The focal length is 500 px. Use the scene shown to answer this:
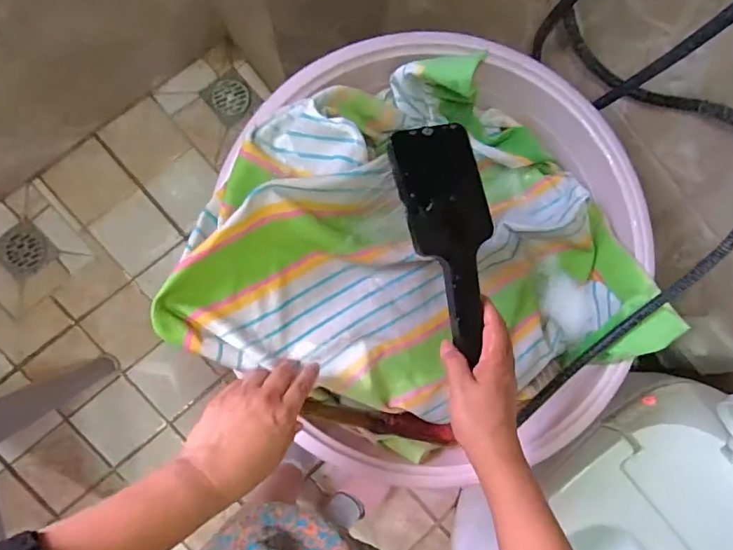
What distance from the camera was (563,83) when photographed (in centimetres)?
59.6

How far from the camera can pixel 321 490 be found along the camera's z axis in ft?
3.787

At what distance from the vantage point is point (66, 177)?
1189mm

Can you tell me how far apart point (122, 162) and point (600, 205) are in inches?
40.83

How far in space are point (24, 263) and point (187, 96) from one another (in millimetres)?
510

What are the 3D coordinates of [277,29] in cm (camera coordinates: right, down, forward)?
(-13.5, -38.6, 82.7)

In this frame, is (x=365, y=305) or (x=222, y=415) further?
(x=365, y=305)

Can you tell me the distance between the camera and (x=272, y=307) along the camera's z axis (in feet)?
1.755

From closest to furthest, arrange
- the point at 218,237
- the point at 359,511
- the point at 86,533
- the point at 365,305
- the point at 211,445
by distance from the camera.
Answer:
the point at 86,533 < the point at 211,445 < the point at 218,237 < the point at 365,305 < the point at 359,511

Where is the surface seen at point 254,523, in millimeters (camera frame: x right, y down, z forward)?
(-163, 372, 752)

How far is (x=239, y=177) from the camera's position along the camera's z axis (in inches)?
21.88

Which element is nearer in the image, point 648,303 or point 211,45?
point 648,303

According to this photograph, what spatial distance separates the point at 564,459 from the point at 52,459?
3.497ft

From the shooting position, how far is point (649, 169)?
662mm

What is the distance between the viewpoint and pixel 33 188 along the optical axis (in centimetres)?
116.9

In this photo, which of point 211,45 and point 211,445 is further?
point 211,45

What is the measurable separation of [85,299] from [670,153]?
118.3cm

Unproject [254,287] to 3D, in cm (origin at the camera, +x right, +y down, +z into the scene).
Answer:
(-11.2, 1.4, 53.2)

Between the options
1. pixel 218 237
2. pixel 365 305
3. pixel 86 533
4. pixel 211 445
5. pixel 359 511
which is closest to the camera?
pixel 86 533

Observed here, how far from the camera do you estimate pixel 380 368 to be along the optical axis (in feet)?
1.863

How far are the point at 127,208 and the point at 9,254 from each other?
257 millimetres

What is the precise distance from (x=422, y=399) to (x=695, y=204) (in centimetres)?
45.5

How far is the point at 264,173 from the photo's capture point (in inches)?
22.04
